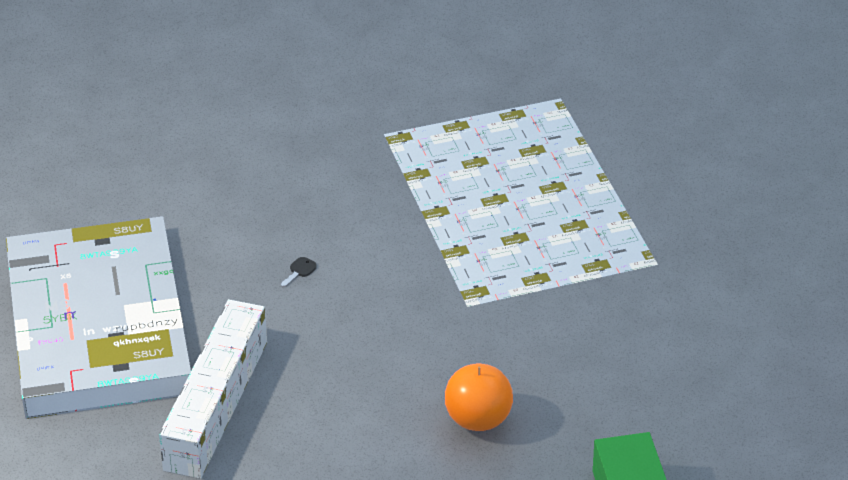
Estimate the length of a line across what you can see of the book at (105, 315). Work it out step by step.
Real size ~ 16.4 cm
Opposite edges: (15, 328), (178, 305)
Size in pixels = sqrt((178 - 15)**2 + (328 - 305)**2) = 165 px
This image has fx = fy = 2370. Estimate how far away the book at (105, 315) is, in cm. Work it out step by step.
Depth = focal length * real size / size in pixels = 2370 * 16.4 / 165 = 235.6 cm
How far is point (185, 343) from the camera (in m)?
2.352
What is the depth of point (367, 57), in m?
2.753
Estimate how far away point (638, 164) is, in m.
2.603
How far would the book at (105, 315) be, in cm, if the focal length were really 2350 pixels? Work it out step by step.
Depth = focal length * real size / size in pixels = 2350 * 16.4 / 165 = 233.6 cm
